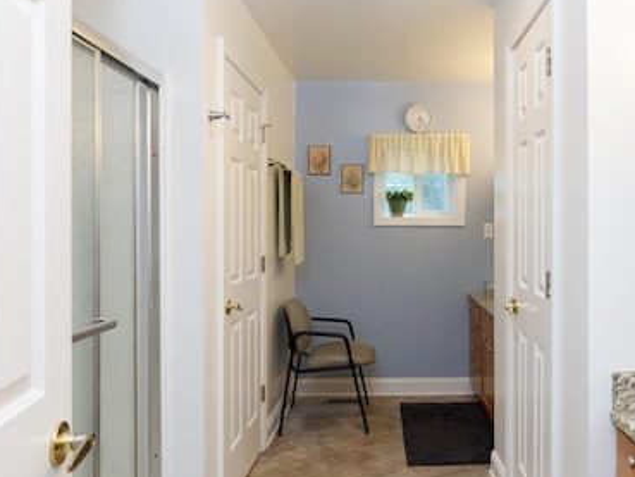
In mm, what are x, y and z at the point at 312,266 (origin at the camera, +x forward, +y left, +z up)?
(4245, 21, -215)

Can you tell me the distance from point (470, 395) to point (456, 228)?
1303 millimetres

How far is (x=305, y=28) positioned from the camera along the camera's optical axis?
120 inches

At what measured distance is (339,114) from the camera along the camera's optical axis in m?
4.20

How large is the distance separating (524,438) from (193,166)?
172 cm

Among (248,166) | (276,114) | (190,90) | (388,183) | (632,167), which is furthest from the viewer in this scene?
(388,183)

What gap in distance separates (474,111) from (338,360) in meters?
2.17

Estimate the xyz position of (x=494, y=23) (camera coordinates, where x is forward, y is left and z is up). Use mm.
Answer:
(2657, -924, 1121)

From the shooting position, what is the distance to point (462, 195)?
406 cm

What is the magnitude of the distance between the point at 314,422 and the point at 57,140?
9.94 ft

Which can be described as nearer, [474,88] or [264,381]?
[264,381]

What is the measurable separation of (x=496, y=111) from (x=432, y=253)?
1.76m

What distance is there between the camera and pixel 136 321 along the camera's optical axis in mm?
2096

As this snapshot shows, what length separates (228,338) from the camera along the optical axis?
2532mm

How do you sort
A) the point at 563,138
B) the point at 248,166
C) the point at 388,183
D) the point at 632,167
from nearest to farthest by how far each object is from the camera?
the point at 632,167 → the point at 563,138 → the point at 248,166 → the point at 388,183

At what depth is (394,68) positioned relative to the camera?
373 cm

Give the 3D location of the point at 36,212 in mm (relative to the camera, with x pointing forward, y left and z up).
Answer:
(897, 420, 40)

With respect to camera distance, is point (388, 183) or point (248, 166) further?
point (388, 183)

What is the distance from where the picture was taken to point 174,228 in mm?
2232

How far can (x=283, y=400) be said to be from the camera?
3.60m

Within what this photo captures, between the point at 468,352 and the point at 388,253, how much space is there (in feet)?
3.26

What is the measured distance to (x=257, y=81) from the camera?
3043mm

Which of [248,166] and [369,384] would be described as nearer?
[248,166]
